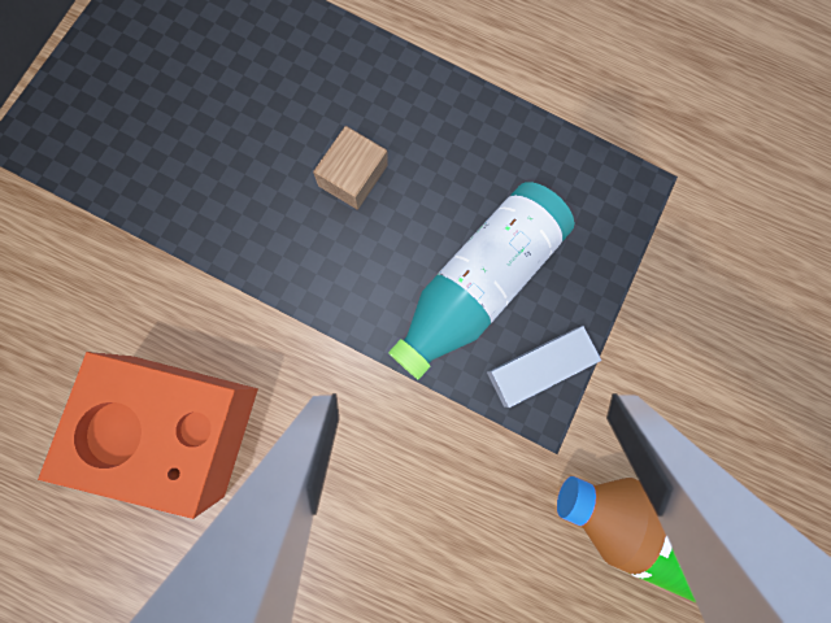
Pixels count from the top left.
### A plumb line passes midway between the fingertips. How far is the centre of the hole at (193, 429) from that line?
approximately 15cm

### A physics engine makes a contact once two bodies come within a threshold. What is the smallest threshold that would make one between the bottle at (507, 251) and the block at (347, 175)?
approximately 9cm

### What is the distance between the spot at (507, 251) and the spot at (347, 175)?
approximately 14cm

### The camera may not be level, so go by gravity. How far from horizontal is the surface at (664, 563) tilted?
approximately 24°

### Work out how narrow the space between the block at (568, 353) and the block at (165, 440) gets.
approximately 18cm

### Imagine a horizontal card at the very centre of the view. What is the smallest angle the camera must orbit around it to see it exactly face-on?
approximately 9°

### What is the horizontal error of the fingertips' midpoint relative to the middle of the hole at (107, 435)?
approximately 20cm

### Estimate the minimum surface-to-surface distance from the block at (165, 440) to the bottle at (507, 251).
approximately 10cm

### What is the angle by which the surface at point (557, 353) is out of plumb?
approximately 90°

